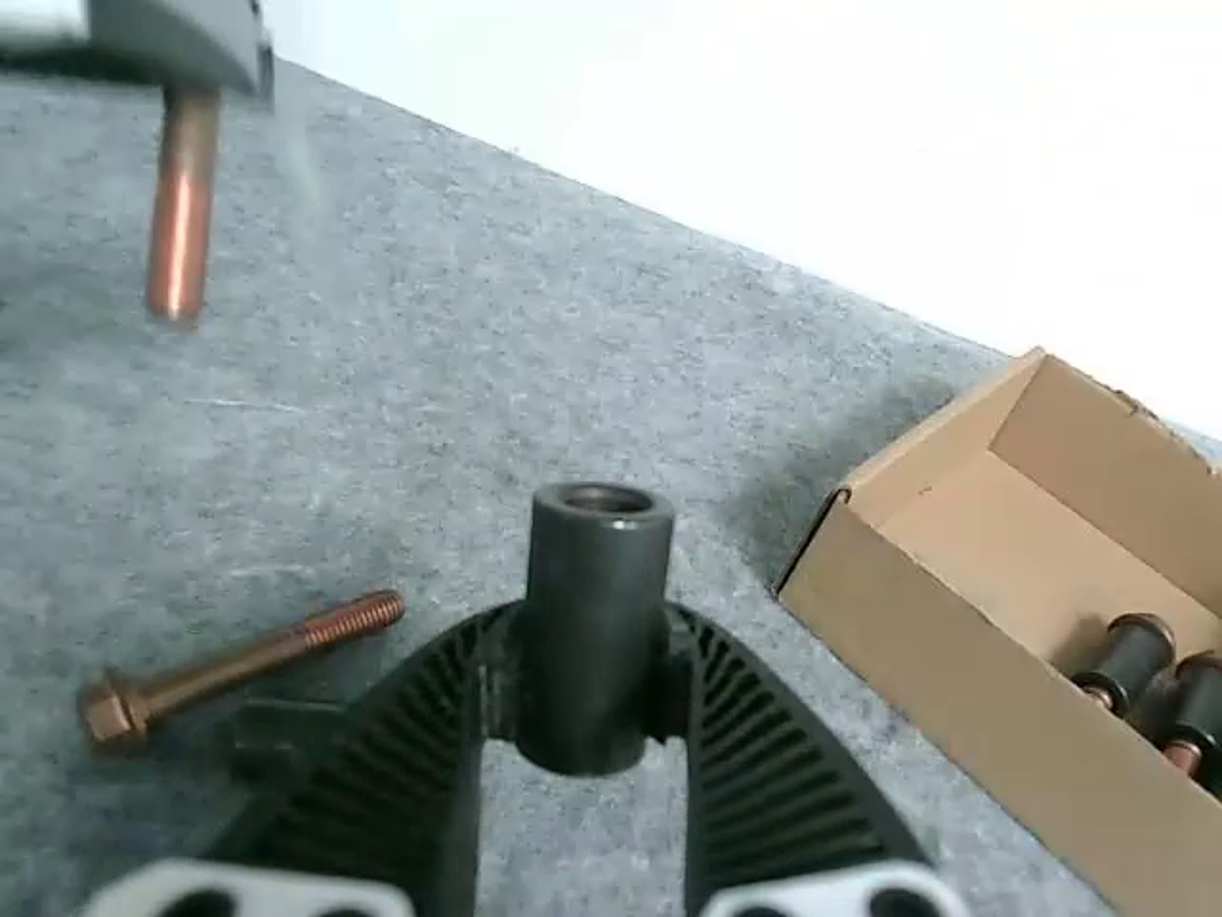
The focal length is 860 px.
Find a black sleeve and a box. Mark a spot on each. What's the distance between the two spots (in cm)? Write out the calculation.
Black sleeve: at (598, 610), depth: about 10.6 cm
Box: at (955, 631), depth: about 22.8 cm
Difference in the image plane: about 9.3 cm
Depth difference = 22.8 - 10.6 = 12.2 cm
Straight-line distance = sqrt(difference in the image plane^2 + depth difference^2) = sqrt(9.3^2 + 12.2^2) = 15.3 cm
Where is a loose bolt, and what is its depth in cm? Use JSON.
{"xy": [239, 665], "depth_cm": 20.1}
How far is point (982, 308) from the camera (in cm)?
42.9
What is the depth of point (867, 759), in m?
0.239
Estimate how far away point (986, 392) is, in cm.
30.1
